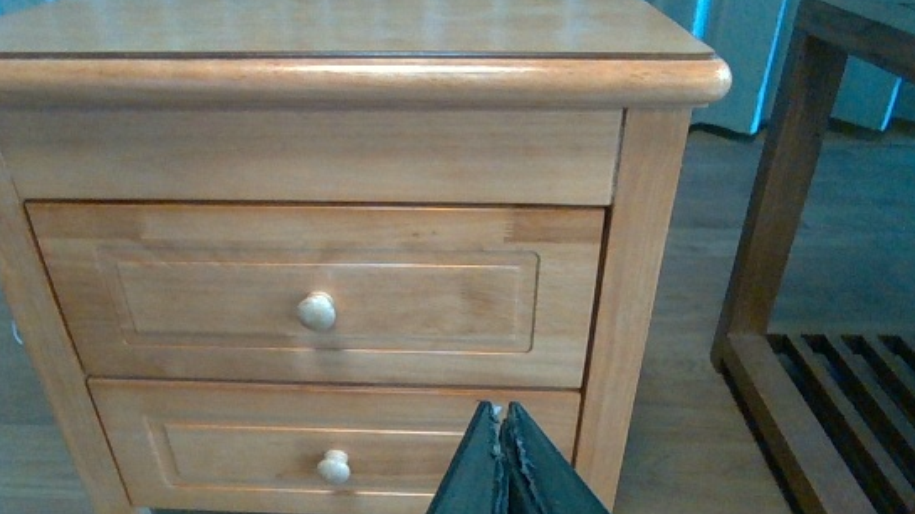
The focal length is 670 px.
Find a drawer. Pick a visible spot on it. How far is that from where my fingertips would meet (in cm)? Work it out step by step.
Where the fingertips would meet: pixel (481, 418), depth ≈ 10.0 cm
Drawer: pixel (440, 294), depth ≈ 44.8 cm
Ahead = object depth − fingertip depth = 44.8 − 10.0 = 34.8 cm
Right of the fingertips ≈ 0.0 cm
Down from the fingertips ≈ -0.5 cm
Distance = √(ahead² + right² + down²) = √(34.8² + 0.0² + (-0.5)²) = 34.8 cm
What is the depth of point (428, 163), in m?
0.397
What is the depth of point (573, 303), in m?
0.448
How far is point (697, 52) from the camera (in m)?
0.357
